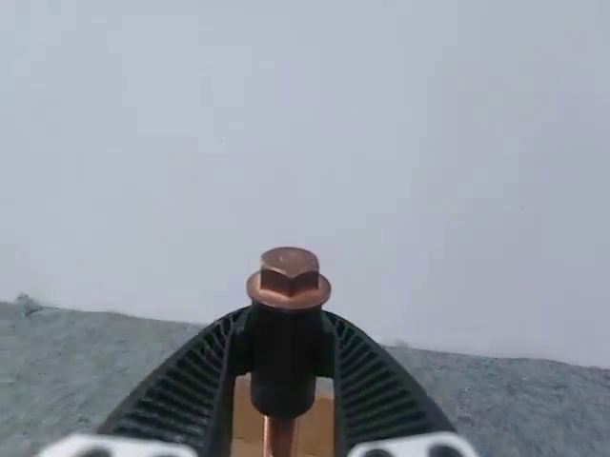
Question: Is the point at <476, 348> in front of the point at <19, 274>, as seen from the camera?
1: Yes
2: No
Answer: 1

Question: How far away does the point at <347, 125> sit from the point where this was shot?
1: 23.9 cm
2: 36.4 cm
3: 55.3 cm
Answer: 2

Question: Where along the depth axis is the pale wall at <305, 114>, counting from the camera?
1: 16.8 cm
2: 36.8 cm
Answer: 2

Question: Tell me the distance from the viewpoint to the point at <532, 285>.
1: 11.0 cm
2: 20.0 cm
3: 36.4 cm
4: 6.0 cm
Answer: 3

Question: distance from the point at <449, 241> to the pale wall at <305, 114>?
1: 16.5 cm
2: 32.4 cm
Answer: 1

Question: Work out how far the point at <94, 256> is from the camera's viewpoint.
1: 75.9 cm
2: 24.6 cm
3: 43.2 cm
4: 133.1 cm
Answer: 3

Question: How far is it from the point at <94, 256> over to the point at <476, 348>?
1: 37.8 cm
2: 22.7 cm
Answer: 1

